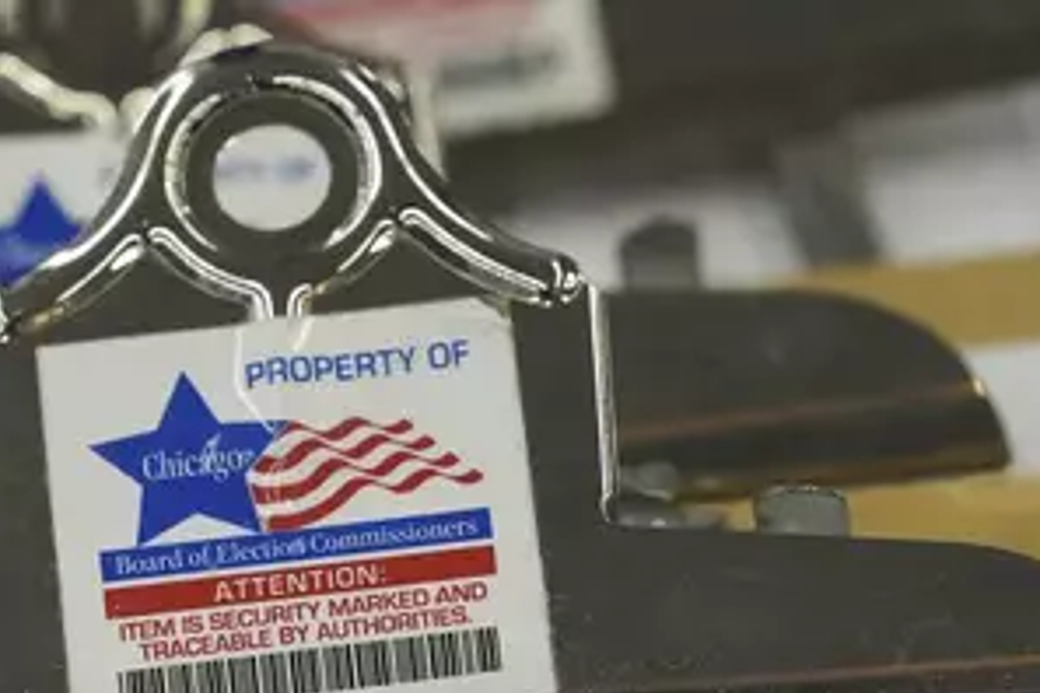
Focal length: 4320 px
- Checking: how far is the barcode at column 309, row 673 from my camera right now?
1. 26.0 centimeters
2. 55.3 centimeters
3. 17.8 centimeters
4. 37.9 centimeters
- 4. 37.9 centimeters
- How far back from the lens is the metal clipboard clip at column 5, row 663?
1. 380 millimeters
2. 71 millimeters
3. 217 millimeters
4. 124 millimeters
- 1. 380 millimeters
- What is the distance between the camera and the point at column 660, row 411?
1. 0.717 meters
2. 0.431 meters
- 2. 0.431 meters
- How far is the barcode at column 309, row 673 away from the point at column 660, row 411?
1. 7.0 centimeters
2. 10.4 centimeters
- 1. 7.0 centimeters
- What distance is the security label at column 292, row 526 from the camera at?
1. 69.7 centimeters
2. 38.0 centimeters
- 2. 38.0 centimeters
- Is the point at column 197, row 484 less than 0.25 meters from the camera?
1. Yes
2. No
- 2. No
